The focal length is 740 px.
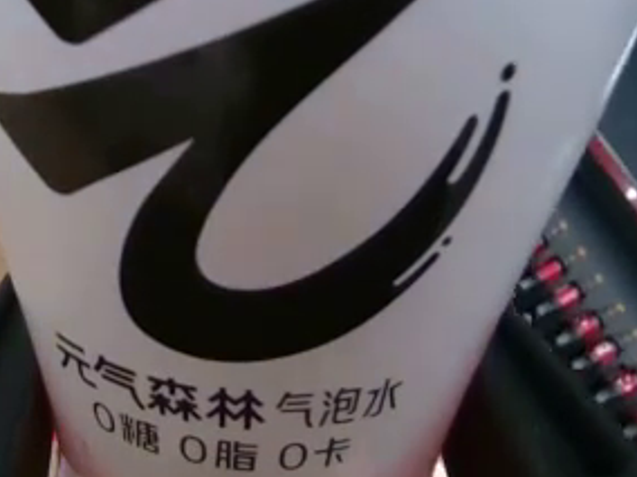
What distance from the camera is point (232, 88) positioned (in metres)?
0.056

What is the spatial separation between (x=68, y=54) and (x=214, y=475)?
49 millimetres

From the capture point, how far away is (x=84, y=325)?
0.239 feet

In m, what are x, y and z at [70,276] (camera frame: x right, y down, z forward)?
(-0.024, 0.004, 0.069)

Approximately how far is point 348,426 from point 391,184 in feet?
0.099

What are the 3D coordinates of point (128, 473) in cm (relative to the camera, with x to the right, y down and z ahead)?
(-2.3, 2.8, 8.4)

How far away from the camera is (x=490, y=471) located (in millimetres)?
91

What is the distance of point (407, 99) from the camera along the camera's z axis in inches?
2.31

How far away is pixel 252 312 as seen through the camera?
68 millimetres

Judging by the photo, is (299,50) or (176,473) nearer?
(299,50)

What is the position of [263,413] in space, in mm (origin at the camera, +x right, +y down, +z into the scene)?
(-6, 18, 76)

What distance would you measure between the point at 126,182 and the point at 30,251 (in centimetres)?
1.7

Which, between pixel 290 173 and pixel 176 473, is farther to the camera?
pixel 176 473

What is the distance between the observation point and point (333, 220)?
2.50 inches

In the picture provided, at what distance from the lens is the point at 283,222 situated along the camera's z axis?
0.207 feet

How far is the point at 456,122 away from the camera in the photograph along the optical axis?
6.1 centimetres

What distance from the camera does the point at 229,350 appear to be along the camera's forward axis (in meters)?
0.071

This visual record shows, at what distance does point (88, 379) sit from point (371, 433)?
3.2 centimetres

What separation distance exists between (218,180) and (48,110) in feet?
0.050

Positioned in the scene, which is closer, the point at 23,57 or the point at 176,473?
the point at 23,57
